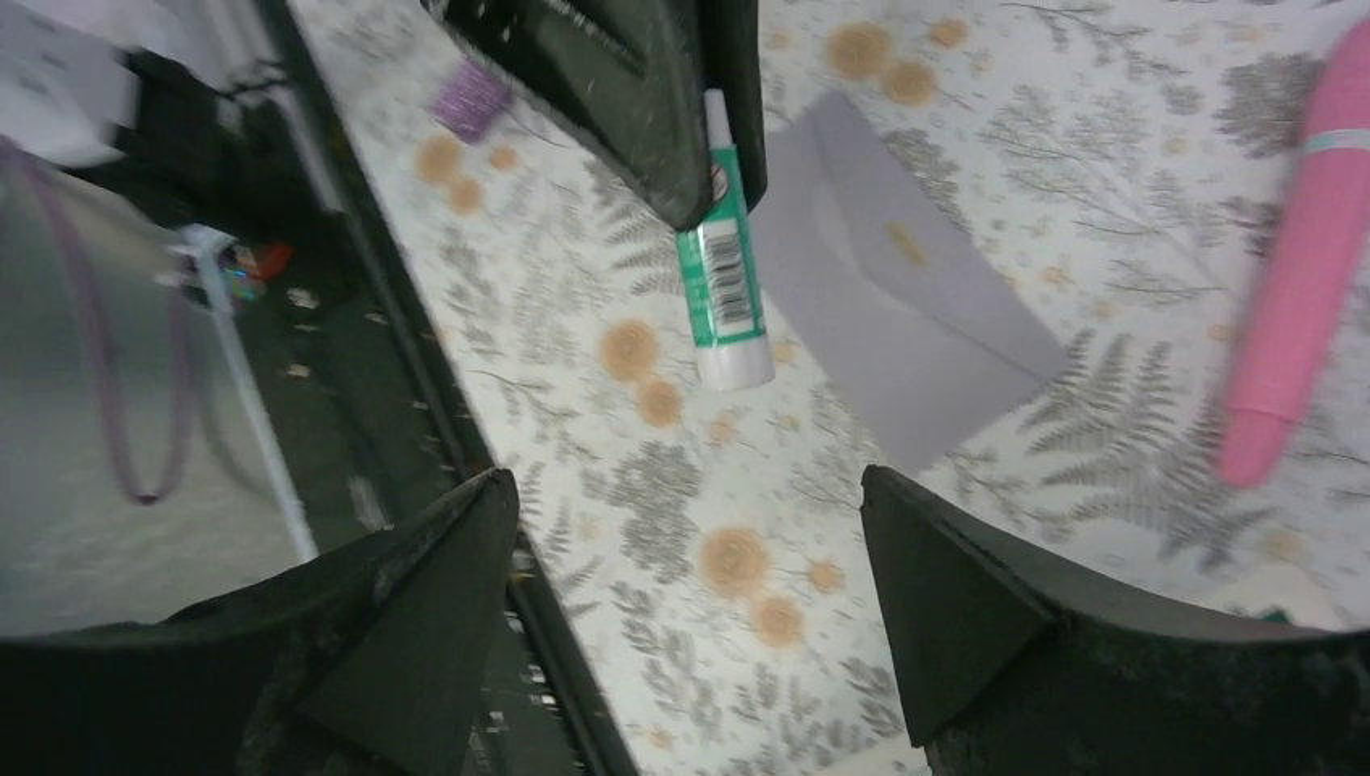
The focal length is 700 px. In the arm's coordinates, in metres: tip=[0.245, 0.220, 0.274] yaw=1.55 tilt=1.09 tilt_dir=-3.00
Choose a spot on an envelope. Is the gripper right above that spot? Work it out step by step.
Envelope: pixel (929, 343)
Where the gripper would land: (832, 510)
Error right in the image ~ 0.058 m
Error up in the image ~ 0.093 m
Image right, in the arm's axes = (cos(yaw), sin(yaw)) = (cos(1.55), sin(1.55)) = (0.021, 1.000)
Image up, in the arm's axes = (-sin(yaw), cos(yaw)) = (-1.000, 0.021)
Move = error right * image right + error up * image up = 0.058 * (0.021, 1.000) + 0.093 * (-1.000, 0.021) = (-0.092, 0.060) m
New position = tip + move = (0.245, 0.220) + (-0.092, 0.060) = (0.153, 0.280) m
Distance to move = sqrt((-0.092)**2 + 0.060**2) = 0.110 m
Lined up (within 0.02 m)? 0.110 >= 0.02, so no
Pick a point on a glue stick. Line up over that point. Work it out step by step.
Glue stick: pixel (734, 362)
Where the gripper would land: (832, 510)
Error right in the image ~ 0.004 m
Error up in the image ~ 0.030 m
Image right, in the arm's axes = (cos(yaw), sin(yaw)) = (cos(1.55), sin(1.55)) = (0.021, 1.000)
Image up, in the arm's axes = (-sin(yaw), cos(yaw)) = (-1.000, 0.021)
Move = error right * image right + error up * image up = 0.004 * (0.021, 1.000) + 0.030 * (-1.000, 0.021) = (-0.030, 0.005) m
New position = tip + move = (0.245, 0.220) + (-0.030, 0.005) = (0.215, 0.225) m
Distance to move = sqrt((-0.030)**2 + 0.005**2) = 0.030 m
Lined up before the move (within 0.02 m)? 0.030 >= 0.02, so no
